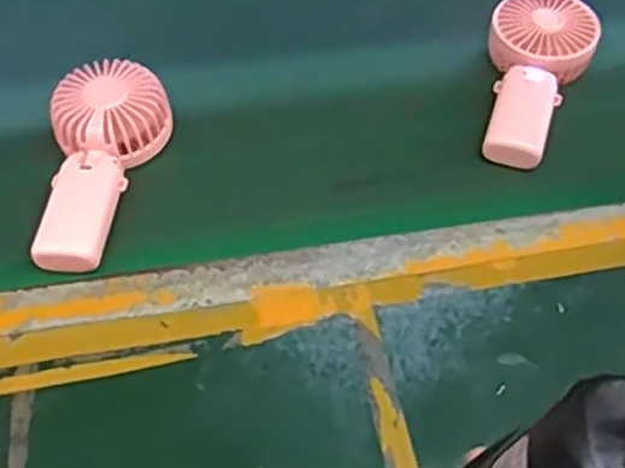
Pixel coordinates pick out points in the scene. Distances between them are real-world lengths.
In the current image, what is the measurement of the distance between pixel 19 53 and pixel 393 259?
38.5 centimetres

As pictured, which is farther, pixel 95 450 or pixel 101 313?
pixel 101 313

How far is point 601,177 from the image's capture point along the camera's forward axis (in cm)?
59.7

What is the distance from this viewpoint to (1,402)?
1.562 feet

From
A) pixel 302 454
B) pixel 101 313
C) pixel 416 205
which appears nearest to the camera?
pixel 302 454

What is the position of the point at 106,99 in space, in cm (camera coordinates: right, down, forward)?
(-15.4, -10.1, 59.7)

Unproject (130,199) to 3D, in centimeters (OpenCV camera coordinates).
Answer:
(-13.4, -2.6, 58.5)

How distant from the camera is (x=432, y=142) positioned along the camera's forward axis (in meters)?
0.615

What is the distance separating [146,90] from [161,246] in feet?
0.420

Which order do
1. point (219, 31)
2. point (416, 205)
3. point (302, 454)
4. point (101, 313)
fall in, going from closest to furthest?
point (302, 454) → point (101, 313) → point (416, 205) → point (219, 31)

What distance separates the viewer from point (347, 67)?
0.682 meters

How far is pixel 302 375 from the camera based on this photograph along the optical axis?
488mm

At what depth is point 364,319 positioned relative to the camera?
0.514 metres

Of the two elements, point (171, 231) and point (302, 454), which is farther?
point (171, 231)

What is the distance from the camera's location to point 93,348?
50.0 centimetres

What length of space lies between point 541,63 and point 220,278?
1.047 feet

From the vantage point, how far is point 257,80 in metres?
0.667

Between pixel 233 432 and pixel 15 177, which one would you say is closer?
pixel 233 432

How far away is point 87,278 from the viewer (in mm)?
539

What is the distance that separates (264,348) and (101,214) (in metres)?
0.156

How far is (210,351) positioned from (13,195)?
0.205m

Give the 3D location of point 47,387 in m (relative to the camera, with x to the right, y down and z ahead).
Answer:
(-0.161, 0.094, 0.484)

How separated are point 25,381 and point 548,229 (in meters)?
0.363
